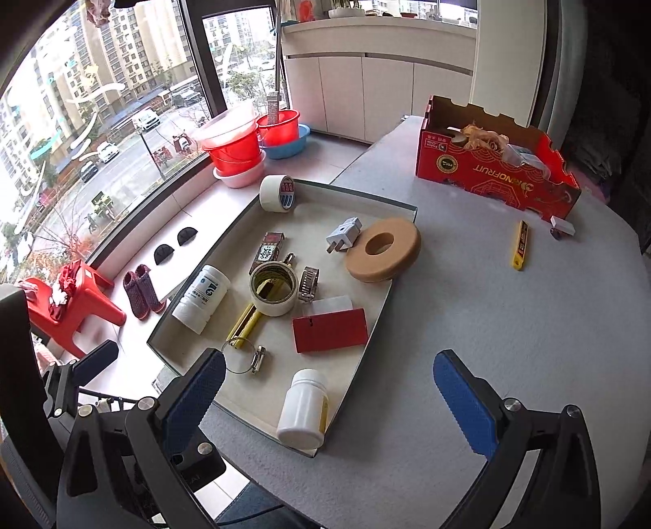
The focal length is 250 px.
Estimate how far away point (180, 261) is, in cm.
79.5
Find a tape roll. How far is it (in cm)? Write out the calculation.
Location: (276, 270)
Edge pixels: (273, 261), (273, 316)
Size in pixels = 316 − 261 = 55 px
Actual size ≈ 5.4 cm
Depth = focal length × actual size ÷ size in pixels = 250 × 5.4 ÷ 55 = 24.5 cm
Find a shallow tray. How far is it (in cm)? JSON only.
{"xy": [252, 397], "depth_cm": 21.1}
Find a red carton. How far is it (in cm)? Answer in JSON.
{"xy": [480, 171], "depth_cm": 30.7}
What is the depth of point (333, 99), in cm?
121.9
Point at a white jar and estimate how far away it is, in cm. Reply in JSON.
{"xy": [304, 416], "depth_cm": 15.7}
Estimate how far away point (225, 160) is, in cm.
114.9
